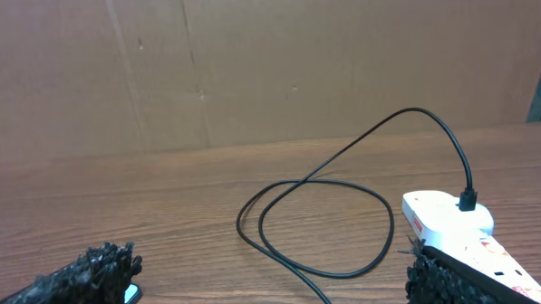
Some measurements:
Query: depth from camera for point (468, 198)
Answer in a sentence.
Result: I'd say 279mm.
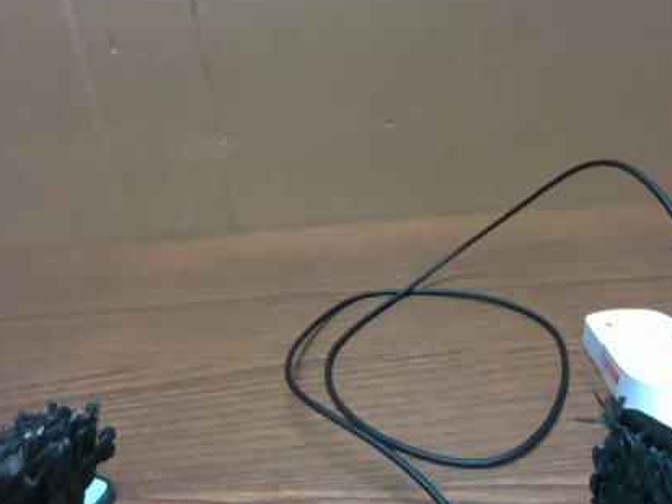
Query: depth from camera for point (402, 468)
Answer in a sentence.
Result: I'd say 308mm.
